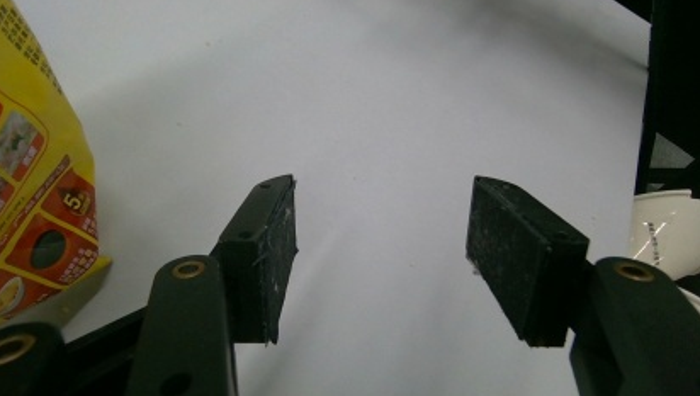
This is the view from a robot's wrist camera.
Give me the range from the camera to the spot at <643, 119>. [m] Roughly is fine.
about 0.33 meters

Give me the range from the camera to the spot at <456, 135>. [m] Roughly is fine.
about 0.24 meters

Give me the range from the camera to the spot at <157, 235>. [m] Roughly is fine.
about 0.16 meters

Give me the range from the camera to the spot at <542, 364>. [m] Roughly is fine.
about 0.18 meters

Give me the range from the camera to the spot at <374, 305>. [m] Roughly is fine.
about 0.17 meters

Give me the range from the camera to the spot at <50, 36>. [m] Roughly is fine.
about 0.19 meters

